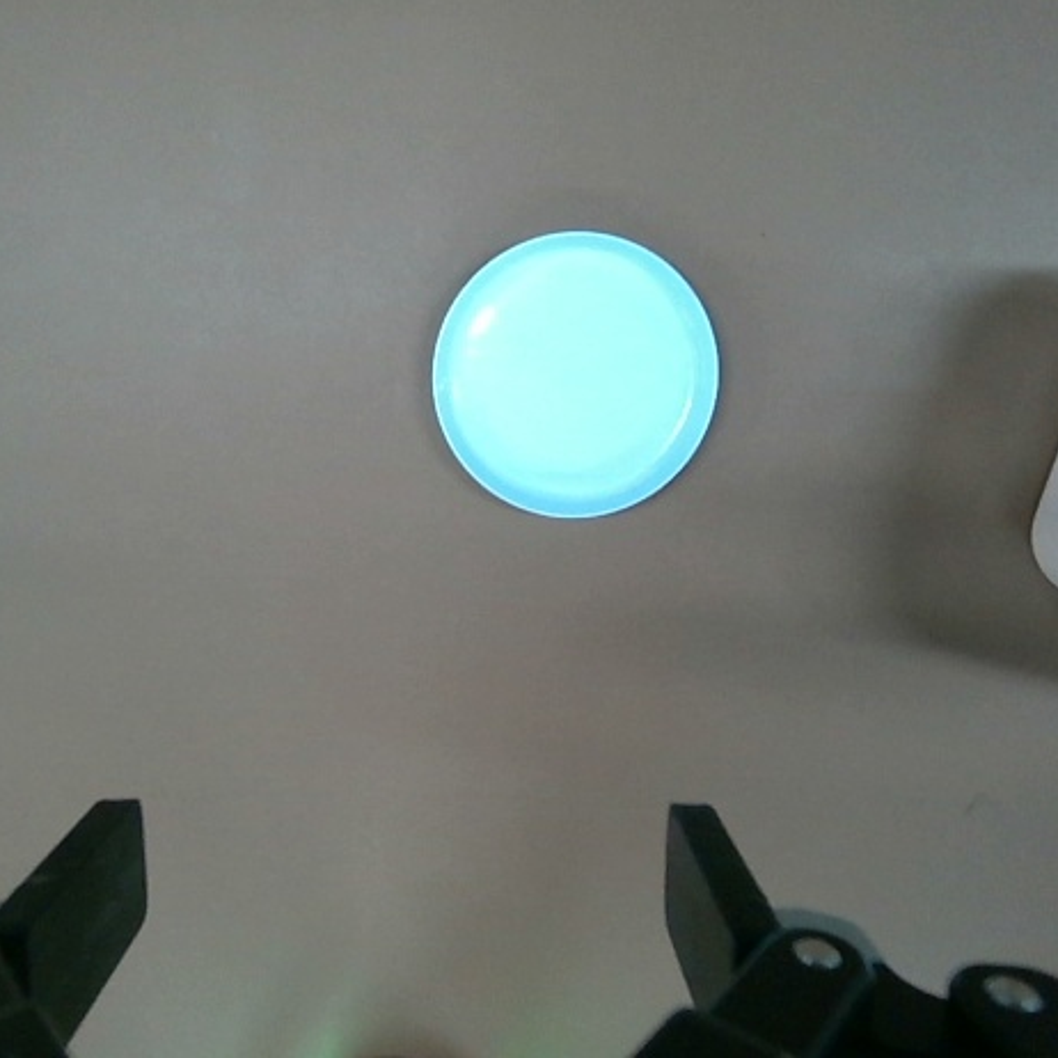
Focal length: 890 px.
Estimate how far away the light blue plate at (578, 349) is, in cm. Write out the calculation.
Actual span ≈ 18.5 cm
Edges: (575, 232), (575, 516)
Span in the image = 516 - 232 = 284 px
Distance = focal length · actual span / span in the image = 890 · 18.5 / 284 = 58.0 cm
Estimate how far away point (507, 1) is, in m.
0.56
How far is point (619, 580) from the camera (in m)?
0.62
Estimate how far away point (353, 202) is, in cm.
59.5
